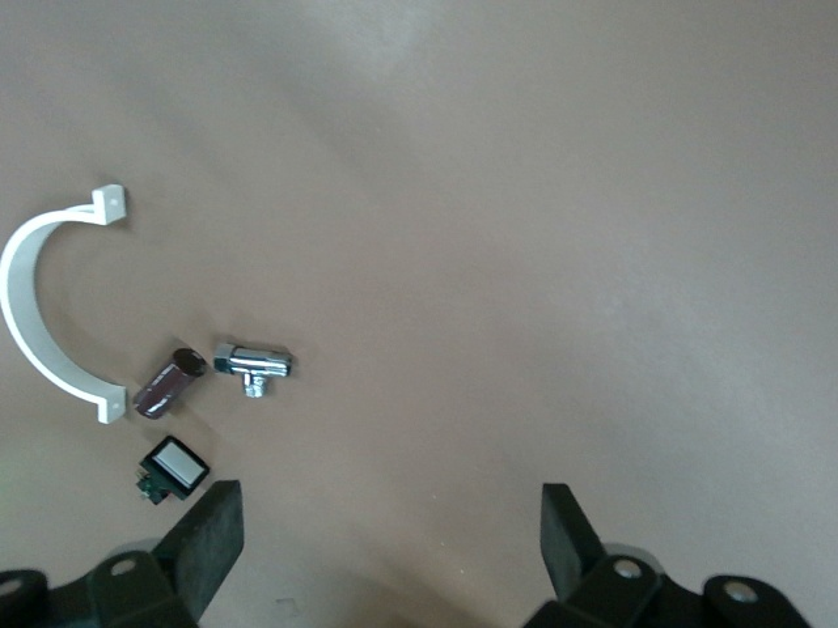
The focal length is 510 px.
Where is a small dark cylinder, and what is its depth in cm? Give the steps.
Pixel: (168, 380)
Opposite edges: (139, 412), (198, 353)
Apparent size = sqrt((198 - 139)**2 + (412 - 353)**2) = 83 px
Real size ~ 6.8 cm
Depth = focal length * real size / apparent size = 510 * 6.8 / 83 = 41.8 cm
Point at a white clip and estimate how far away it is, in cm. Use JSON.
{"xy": [21, 291], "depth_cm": 41.0}
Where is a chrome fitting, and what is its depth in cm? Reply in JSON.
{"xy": [255, 361], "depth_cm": 39.9}
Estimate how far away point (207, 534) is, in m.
0.13
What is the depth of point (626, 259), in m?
0.36
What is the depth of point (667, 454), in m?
0.41
